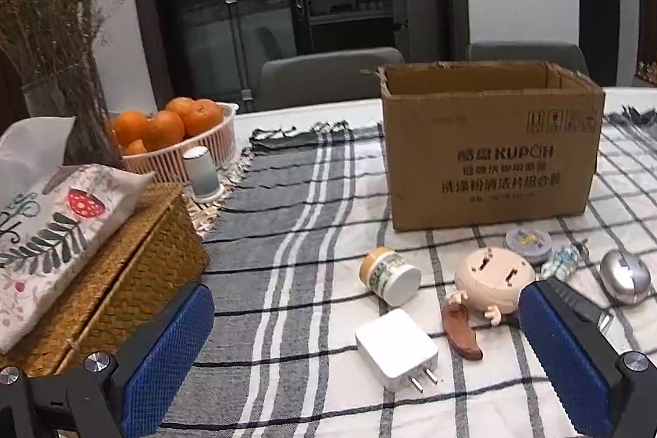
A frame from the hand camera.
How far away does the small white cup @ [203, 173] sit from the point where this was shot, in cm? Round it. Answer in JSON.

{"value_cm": 49}

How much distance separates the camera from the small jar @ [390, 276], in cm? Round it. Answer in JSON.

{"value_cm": 29}

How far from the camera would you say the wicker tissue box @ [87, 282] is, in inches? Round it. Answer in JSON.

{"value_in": 9}

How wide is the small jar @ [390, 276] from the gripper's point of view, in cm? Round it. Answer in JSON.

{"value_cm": 4}

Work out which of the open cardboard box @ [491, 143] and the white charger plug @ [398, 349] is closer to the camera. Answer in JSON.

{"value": "white charger plug"}

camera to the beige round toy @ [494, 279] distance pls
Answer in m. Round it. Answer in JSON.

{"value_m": 0.28}

